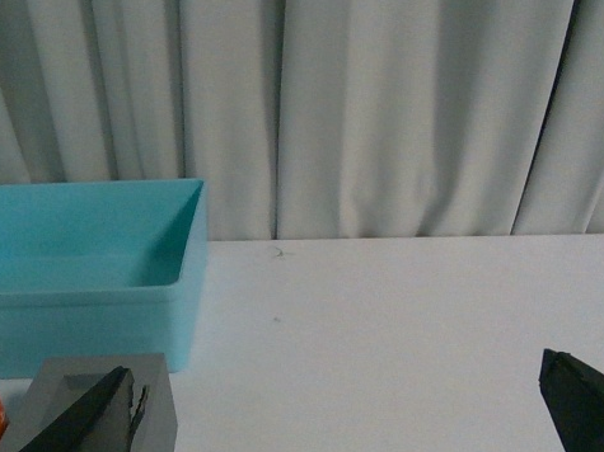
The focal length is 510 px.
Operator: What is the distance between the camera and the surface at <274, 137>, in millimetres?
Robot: About 628 millimetres.
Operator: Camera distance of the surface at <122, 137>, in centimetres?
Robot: About 60.3 centimetres.
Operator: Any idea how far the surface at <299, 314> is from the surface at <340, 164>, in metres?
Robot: About 0.196 metres.
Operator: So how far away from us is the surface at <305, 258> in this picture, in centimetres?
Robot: About 65.5 centimetres.
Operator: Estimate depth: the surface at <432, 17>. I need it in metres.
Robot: About 0.566 metres.
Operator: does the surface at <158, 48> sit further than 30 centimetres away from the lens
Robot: Yes.
